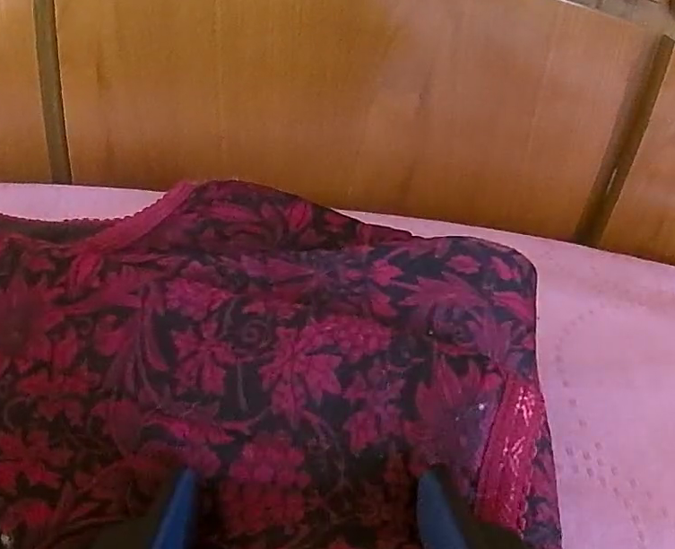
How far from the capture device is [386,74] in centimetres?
34.3

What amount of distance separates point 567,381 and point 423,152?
201 millimetres

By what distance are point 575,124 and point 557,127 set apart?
1.4 cm

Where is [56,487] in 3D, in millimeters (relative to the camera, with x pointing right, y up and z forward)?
(-68, -50, 114)

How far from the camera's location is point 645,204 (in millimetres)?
396

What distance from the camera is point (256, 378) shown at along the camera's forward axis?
13.8cm

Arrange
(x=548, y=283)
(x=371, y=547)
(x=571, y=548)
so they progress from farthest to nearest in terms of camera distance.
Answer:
(x=548, y=283) > (x=571, y=548) > (x=371, y=547)

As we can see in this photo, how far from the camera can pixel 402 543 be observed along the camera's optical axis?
0.109m

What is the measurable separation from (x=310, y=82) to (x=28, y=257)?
8.91 inches

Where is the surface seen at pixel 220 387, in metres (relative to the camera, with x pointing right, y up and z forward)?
(-0.030, -0.029, 0.136)

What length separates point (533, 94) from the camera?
0.349 m

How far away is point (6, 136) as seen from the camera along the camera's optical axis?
35.4 centimetres

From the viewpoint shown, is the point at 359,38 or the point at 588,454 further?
the point at 359,38

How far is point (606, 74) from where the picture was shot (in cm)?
33.8

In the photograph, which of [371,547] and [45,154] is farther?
[45,154]

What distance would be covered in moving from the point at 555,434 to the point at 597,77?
263mm

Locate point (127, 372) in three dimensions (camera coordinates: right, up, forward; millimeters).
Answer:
(-57, -26, 141)

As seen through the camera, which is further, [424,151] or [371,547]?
[424,151]

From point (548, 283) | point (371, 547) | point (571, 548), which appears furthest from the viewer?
point (548, 283)

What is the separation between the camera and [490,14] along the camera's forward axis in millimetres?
318

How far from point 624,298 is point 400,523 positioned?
0.248 metres

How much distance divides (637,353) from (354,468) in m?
0.201

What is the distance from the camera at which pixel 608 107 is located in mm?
351
